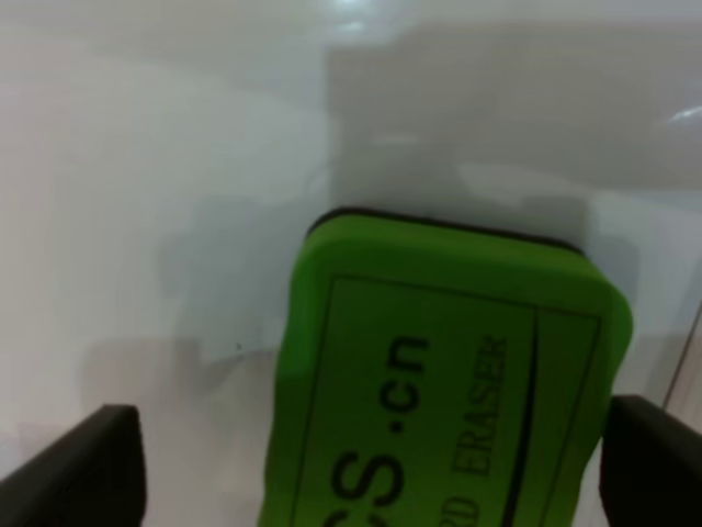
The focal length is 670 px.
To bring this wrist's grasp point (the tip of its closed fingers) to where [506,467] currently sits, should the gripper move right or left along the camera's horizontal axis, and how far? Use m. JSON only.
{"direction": "right", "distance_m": 0.027}

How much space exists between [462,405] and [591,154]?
64 millimetres

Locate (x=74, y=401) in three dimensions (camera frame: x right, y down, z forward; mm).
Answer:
(-71, 35, 171)

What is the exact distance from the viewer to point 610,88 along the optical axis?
0.475 ft

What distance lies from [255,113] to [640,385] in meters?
0.114

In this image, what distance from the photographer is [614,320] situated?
0.405 feet

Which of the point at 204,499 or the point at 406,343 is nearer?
the point at 406,343

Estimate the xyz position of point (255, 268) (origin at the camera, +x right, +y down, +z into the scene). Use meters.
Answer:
(-0.023, 0.001, 0.159)

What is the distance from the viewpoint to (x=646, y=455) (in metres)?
0.104

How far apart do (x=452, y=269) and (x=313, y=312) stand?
0.027 meters

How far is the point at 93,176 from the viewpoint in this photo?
6.02 inches

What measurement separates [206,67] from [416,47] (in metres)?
0.045

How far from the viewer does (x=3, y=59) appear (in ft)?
0.478

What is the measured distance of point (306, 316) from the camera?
0.411 ft

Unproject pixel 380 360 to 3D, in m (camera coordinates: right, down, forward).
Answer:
(0.005, 0.018, 0.126)

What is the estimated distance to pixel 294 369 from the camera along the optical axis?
0.128m

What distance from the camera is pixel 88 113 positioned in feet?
0.488

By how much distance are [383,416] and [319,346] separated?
0.019m

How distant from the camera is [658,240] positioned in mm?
155

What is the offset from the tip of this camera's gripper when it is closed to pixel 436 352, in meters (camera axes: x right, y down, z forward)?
(0.013, -0.013, 0.005)

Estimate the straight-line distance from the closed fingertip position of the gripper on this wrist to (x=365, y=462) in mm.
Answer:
15

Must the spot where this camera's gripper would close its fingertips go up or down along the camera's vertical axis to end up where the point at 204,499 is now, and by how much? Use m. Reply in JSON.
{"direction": "down", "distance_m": 0.032}

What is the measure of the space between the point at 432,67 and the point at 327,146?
0.093 ft
